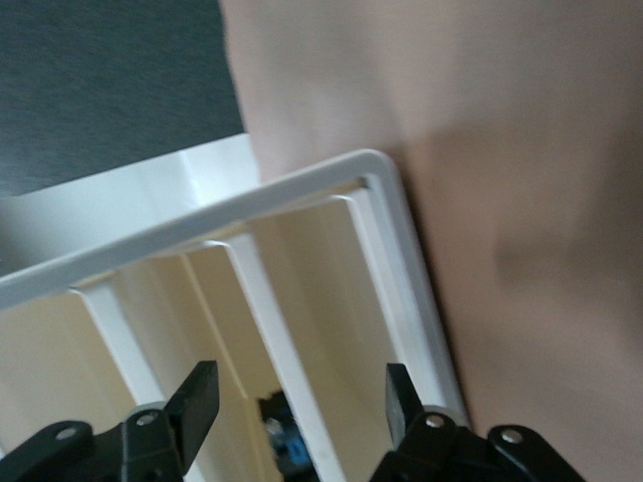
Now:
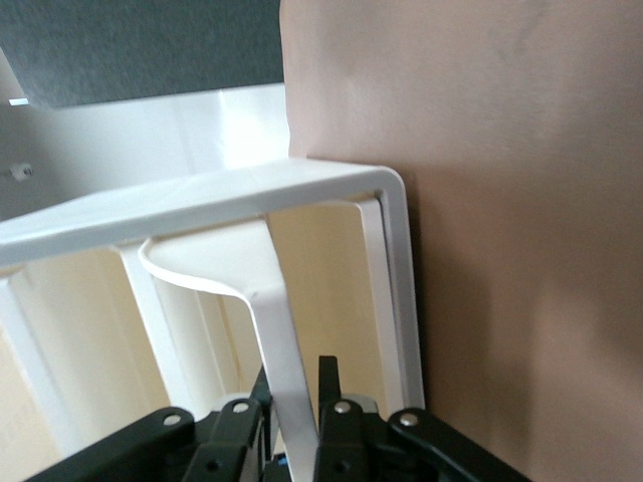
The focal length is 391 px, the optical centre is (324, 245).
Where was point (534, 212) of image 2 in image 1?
[560, 137]
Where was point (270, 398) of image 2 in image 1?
on the gripper
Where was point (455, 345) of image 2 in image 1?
[489, 328]
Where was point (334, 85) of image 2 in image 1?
[297, 98]
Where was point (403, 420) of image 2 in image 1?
on the gripper
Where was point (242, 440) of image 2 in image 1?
on the gripper
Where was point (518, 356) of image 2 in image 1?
[573, 314]
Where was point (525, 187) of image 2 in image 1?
[542, 113]
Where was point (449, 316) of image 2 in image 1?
[475, 297]
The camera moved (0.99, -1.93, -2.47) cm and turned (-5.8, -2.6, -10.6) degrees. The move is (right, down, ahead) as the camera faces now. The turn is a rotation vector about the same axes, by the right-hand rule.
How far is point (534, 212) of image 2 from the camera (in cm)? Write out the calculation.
Same point in image 1: (560, 137)
Lens distortion: small
With the camera's turn undone = (560, 137) rotated by (5.8, 2.6, 10.6) degrees = (613, 140)
Shift in x = 613 - 534 = 79 px
Pixels from centre = 613 - 324 = 289 px
Depth = (focal length · move right - pixels from centre · move ahead) / shift = (391 · 0.99 - 289 · (-2.47)) / 79 = (387.09 - (-713.83)) / 79 = 1100.92 / 79 = 13.9 cm
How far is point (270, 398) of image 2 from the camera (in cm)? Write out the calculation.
Same point in image 1: it moves with the camera, so can't triangulate
Depth ≈ 13.1 cm
